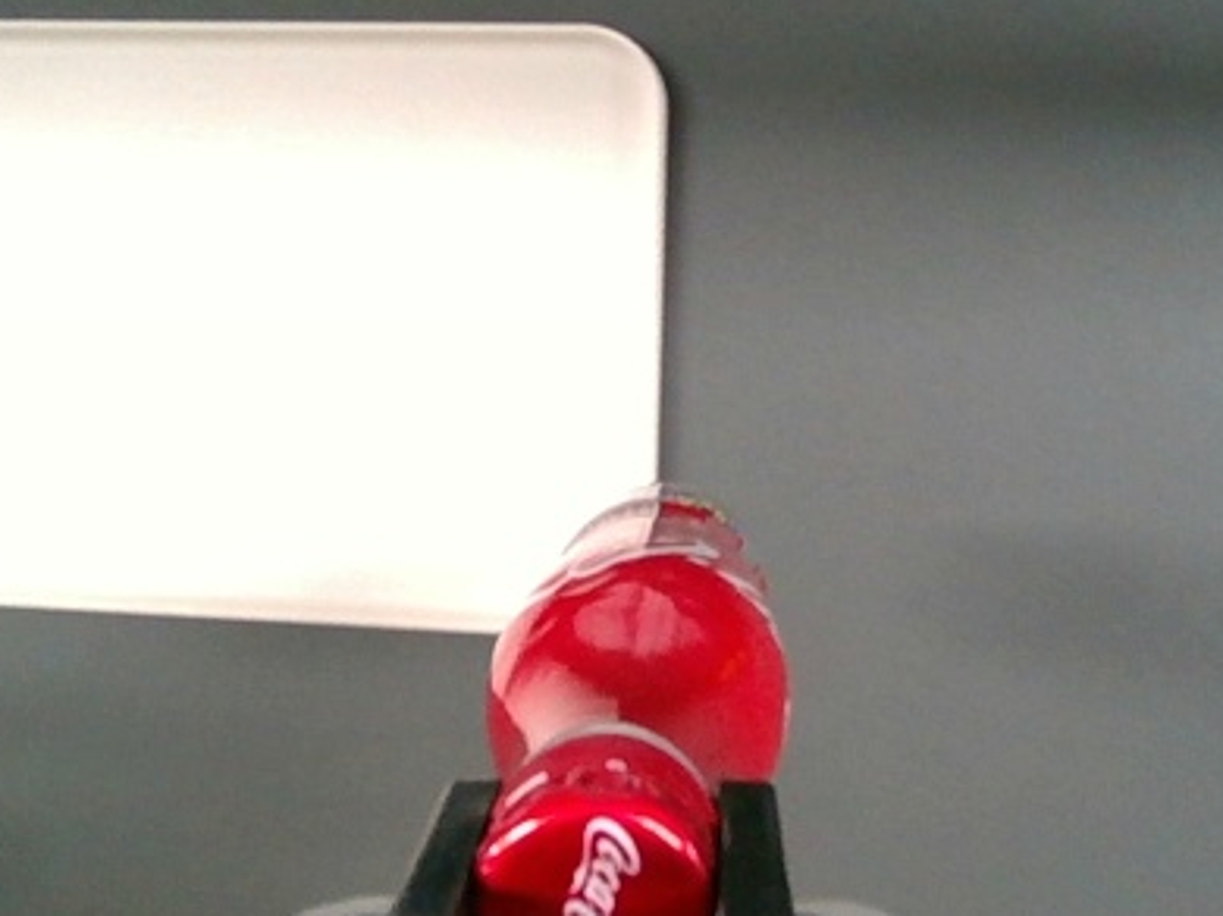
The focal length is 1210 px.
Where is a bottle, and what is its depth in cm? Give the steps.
Position in the image: (638, 676)
Edge pixels: (491, 742), (775, 764)
Apparent size = sqrt((775 - 491)^2 + (764 - 742)^2) = 285 px
True size ≈ 4.4 cm
Depth = focal length * true size / apparent size = 1210 * 4.4 / 285 = 18.7 cm
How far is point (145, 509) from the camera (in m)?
0.563
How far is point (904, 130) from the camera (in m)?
0.519
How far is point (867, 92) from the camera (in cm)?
51.8
